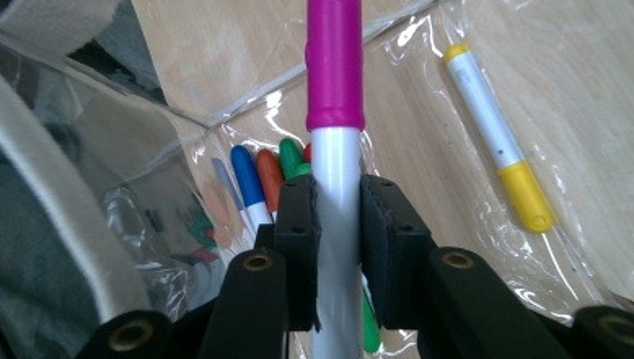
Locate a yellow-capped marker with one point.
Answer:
[499,146]

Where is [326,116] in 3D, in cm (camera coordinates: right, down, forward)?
(0.3, -1.7, 9.6)

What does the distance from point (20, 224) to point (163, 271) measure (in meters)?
0.11

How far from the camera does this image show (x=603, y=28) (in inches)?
9.40

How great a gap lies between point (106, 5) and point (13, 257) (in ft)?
0.68

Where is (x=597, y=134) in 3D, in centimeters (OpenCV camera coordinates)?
(18.3, -2.9, 23.5)

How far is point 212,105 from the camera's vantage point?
0.28 m

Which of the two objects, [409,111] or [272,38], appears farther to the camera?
[272,38]

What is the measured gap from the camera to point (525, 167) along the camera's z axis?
0.23m

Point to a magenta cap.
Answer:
(334, 80)

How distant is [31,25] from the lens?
0.360ft

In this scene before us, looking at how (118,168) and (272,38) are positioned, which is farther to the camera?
(118,168)

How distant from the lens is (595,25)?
0.24m

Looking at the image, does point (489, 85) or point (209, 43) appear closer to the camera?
point (489, 85)

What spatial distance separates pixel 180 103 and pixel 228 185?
0.08 m

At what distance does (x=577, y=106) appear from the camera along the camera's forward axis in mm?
238

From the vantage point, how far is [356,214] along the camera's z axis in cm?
9.7

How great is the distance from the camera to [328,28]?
0.321 feet

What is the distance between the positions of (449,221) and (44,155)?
0.23 m
